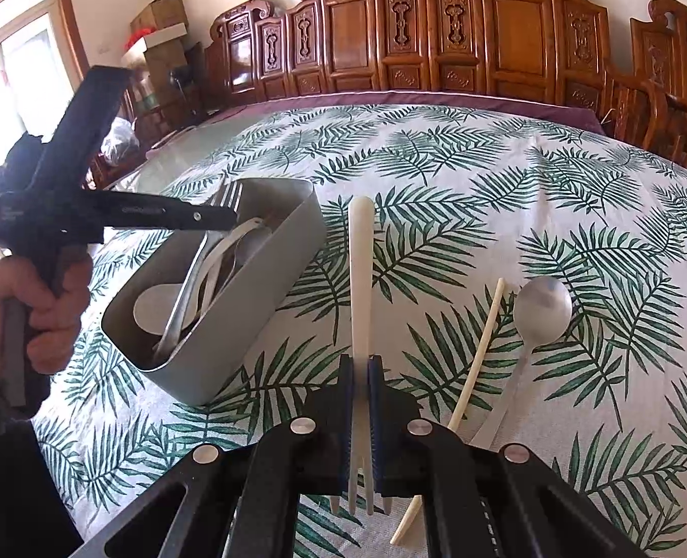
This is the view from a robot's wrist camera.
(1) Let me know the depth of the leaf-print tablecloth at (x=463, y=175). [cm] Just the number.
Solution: 32.8
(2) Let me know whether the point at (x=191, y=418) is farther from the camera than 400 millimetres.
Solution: No.
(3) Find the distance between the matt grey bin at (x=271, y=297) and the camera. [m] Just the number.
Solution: 0.234
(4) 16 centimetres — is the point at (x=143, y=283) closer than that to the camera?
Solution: No.
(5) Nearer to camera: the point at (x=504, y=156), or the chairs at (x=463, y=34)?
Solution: point at (x=504, y=156)
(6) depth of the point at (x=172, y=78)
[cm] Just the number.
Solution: 132.1
